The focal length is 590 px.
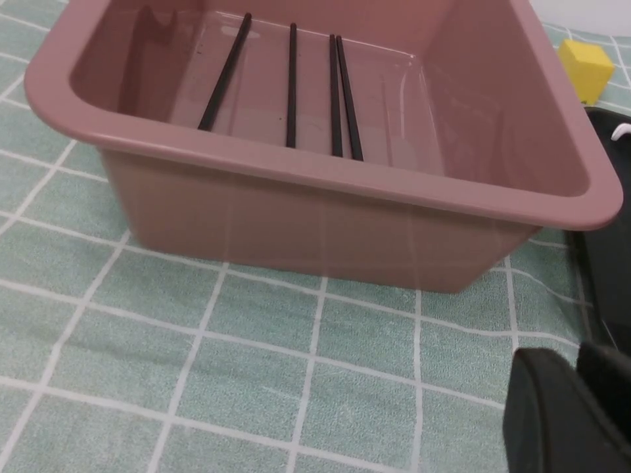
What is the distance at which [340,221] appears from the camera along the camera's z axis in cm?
24.3

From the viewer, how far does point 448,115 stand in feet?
1.32

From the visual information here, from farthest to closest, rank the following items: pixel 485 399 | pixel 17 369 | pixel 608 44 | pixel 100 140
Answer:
1. pixel 608 44
2. pixel 485 399
3. pixel 17 369
4. pixel 100 140

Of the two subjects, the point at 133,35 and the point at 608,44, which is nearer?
the point at 133,35

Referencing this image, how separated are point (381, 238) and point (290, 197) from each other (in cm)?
4.8

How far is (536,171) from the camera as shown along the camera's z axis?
281 millimetres

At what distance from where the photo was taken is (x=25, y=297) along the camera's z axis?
246 millimetres

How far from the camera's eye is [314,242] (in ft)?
0.85

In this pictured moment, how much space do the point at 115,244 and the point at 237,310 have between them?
6.5cm

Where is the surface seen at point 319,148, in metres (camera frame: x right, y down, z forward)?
(0.002, -0.054, 0.367)

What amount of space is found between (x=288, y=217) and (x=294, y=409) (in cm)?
7.7

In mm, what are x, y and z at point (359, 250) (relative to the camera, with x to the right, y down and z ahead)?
(20, 6, 264)

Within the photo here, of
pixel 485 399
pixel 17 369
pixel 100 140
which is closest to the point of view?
pixel 100 140

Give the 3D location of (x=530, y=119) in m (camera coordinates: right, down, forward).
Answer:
(0.108, -0.059, 0.298)

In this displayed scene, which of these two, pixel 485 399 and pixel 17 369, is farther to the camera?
pixel 485 399

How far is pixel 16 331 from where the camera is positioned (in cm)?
23.5

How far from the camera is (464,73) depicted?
0.39 meters

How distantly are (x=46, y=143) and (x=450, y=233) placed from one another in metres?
0.21

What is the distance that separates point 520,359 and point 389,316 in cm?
17.2

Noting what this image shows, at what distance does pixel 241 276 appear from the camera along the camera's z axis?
11.02 inches

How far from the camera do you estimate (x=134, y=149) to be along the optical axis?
19.7 centimetres

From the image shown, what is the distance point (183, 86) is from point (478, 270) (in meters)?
0.22

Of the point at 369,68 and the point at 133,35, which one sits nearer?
the point at 133,35
